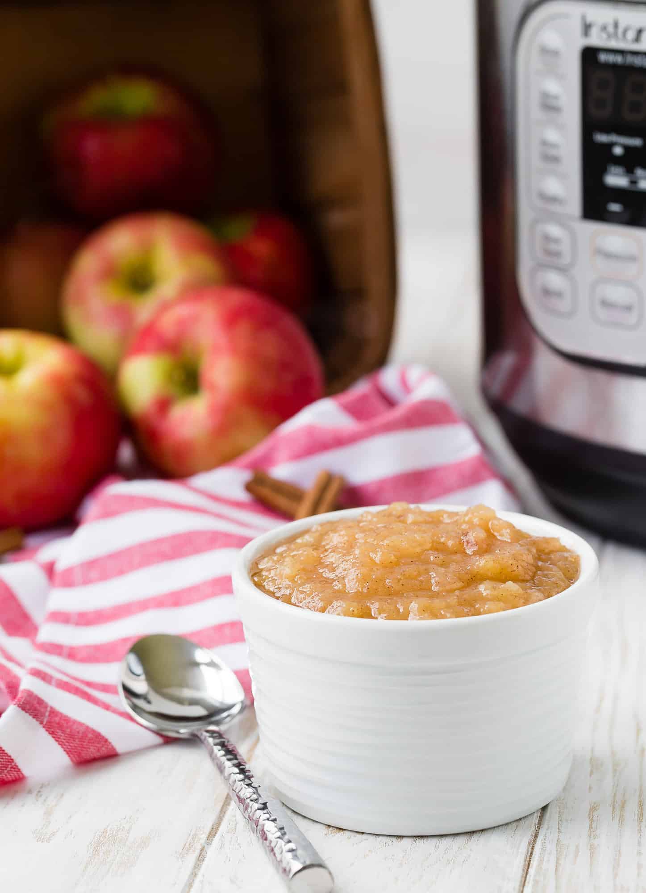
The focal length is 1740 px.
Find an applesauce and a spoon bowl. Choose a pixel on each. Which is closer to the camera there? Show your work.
Applesauce: pixel (417, 564), depth ≈ 43.3 cm
Spoon bowl: pixel (178, 686), depth ≈ 48.5 cm
Compare the depths: 43.3 < 48.5
Answer: applesauce
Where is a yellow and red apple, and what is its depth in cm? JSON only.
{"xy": [216, 377], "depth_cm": 66.9}
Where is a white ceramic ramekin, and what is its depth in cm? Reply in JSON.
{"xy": [418, 703], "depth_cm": 41.1}
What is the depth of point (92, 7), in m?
0.823
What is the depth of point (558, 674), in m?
0.424
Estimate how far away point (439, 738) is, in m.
0.414
